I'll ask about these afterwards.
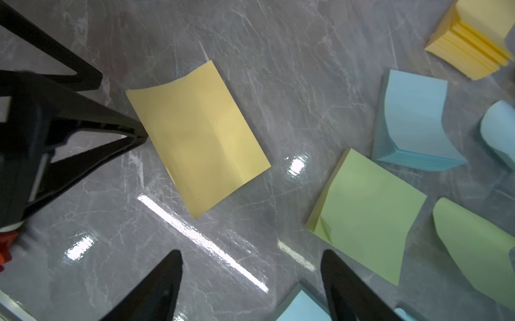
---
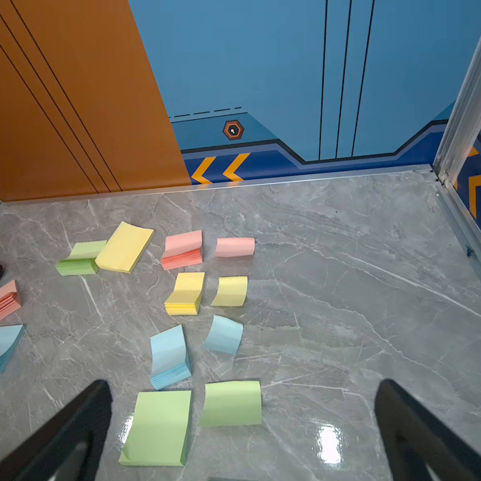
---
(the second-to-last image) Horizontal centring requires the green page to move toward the left.
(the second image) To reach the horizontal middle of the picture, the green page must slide right.
